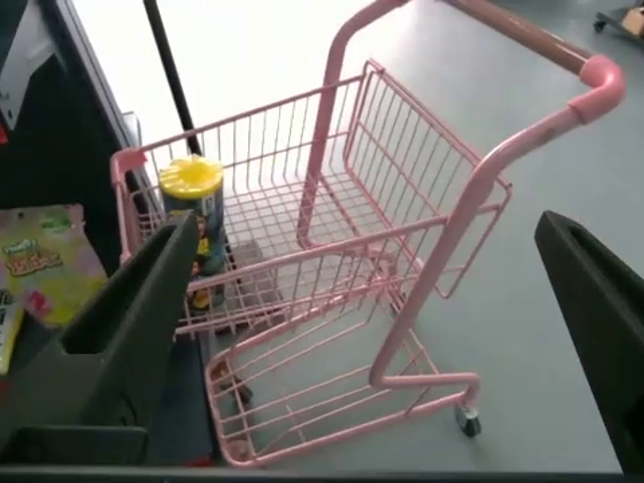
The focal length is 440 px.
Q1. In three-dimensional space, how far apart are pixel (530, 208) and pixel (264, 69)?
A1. ~1.71 m

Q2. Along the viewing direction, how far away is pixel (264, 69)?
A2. ~2.59 m

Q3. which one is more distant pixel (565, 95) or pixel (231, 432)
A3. Pixel (565, 95)

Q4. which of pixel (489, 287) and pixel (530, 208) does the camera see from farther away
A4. Pixel (530, 208)

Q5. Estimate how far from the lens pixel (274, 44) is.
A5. ~2.74 m

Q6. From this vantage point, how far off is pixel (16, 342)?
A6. ~0.69 m

